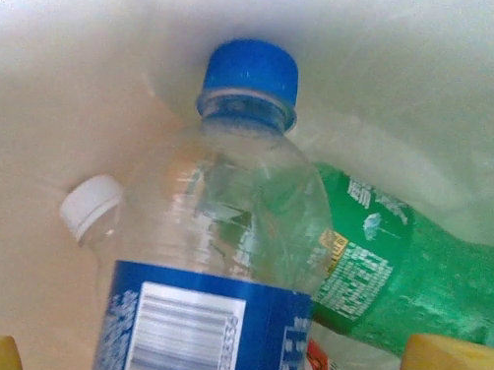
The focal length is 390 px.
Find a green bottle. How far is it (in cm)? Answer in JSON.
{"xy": [400, 268], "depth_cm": 13.4}
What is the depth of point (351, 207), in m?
0.138
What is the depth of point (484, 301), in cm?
13.6
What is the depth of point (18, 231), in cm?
20.7
